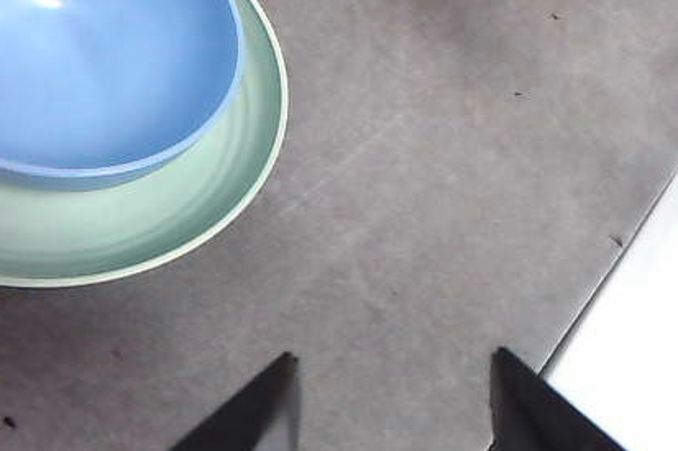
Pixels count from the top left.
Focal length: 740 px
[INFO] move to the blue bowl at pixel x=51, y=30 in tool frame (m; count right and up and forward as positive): -0.144, 0.026, 0.210
